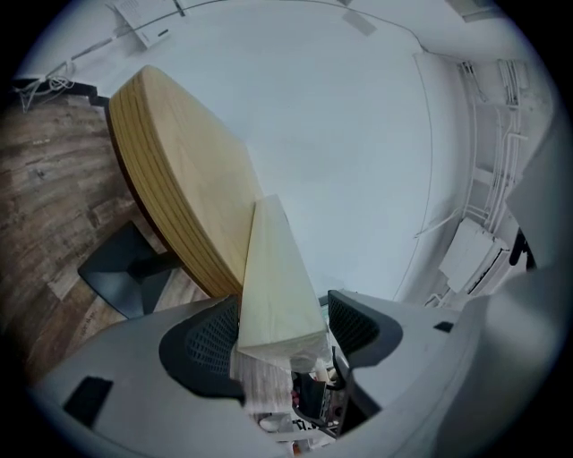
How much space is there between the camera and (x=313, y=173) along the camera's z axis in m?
0.677

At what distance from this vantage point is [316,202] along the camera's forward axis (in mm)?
759

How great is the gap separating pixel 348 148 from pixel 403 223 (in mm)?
884

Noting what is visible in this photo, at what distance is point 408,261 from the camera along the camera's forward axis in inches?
52.68

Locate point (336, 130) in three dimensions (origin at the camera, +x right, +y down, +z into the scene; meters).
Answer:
(0.255, -0.497, 0.587)

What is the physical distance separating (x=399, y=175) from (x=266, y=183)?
0.932 meters

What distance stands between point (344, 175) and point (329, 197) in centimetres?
15.2

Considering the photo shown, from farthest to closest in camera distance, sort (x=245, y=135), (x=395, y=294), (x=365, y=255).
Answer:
(x=395, y=294)
(x=365, y=255)
(x=245, y=135)

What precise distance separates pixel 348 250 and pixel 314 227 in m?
0.388

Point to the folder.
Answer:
(273, 287)

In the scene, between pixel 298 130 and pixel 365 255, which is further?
pixel 365 255

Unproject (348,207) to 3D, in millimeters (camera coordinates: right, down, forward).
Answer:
(397, -118, 816)

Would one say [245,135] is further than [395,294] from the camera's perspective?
No

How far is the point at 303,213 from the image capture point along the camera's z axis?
77.8 centimetres

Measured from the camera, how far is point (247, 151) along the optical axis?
569 mm

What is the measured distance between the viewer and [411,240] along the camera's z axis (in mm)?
1141

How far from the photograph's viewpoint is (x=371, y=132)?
0.612 meters

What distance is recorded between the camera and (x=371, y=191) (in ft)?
2.590
